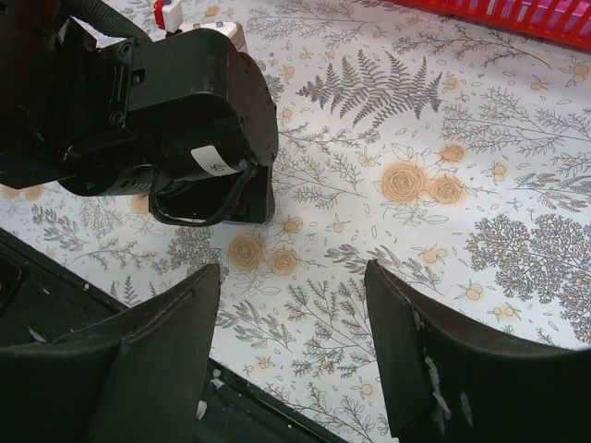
Camera-to-point (167, 368) range (centimetres)? -> 8.9 cm
Along the viewing direction, how far away is point (43, 182) (centimetres)? -> 17.5 cm
camera to point (33, 309) distance pls
(in centimetres) -> 42.1 cm
What distance separates point (416, 381) from the camera (centimetres)? -> 8.7 cm
hey which is further back, point (162, 107) or point (331, 98) -> point (331, 98)
how far away is point (407, 419) from the camera in this shot
(in centimetres) -> 9.4 cm
